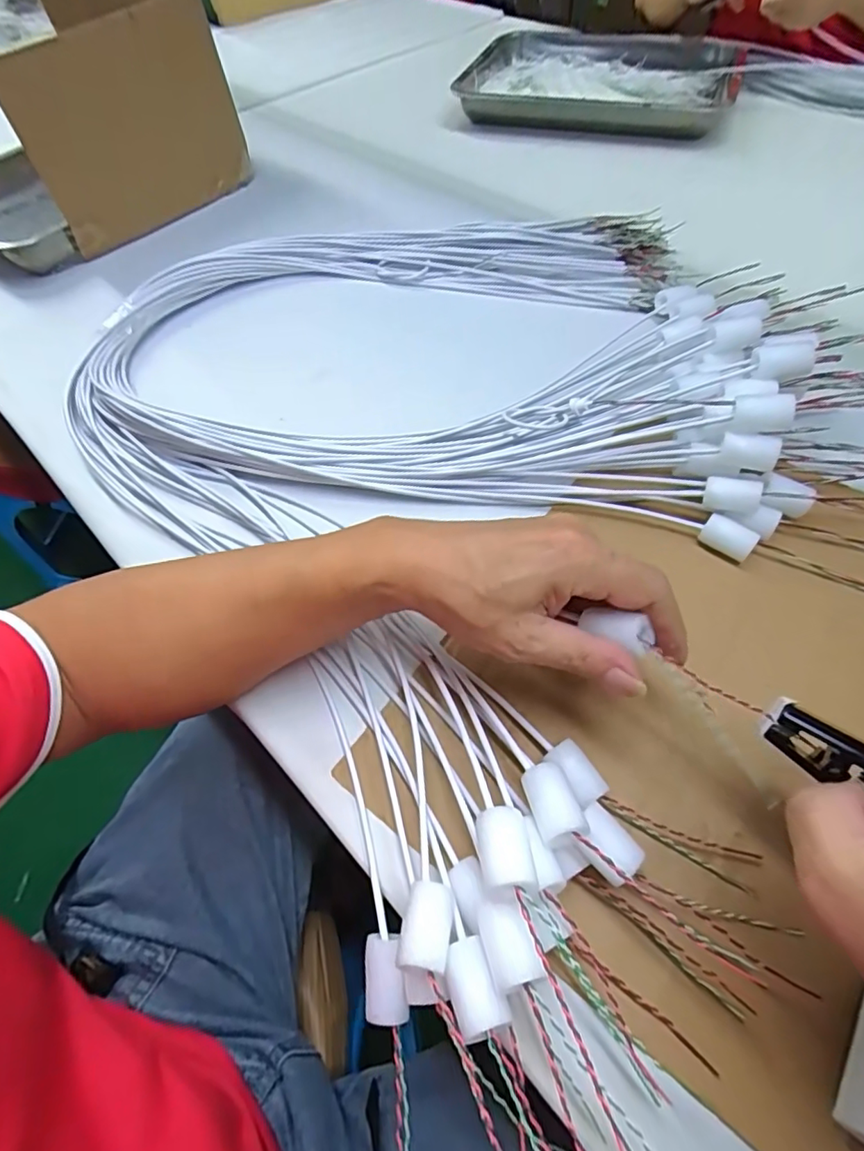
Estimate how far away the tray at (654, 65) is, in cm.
85.4
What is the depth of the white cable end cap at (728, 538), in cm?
37.0
